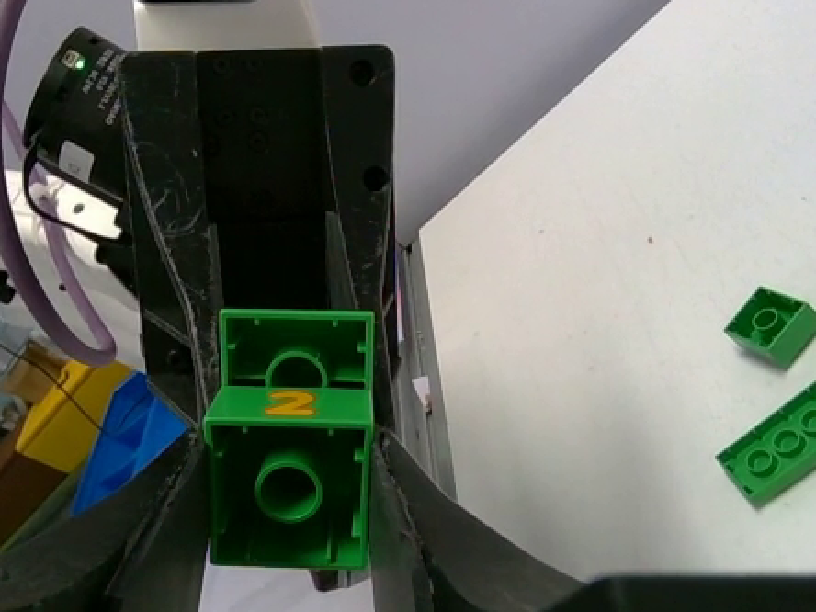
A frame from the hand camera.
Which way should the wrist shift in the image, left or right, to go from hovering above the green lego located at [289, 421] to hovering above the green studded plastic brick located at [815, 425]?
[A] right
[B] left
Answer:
A
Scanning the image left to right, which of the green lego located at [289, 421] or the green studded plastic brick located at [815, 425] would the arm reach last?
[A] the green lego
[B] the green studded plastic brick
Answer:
B
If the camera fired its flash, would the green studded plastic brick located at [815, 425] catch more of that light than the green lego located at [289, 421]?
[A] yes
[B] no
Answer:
B
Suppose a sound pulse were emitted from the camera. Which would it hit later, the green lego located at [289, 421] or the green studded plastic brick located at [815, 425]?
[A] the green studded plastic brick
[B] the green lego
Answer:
A
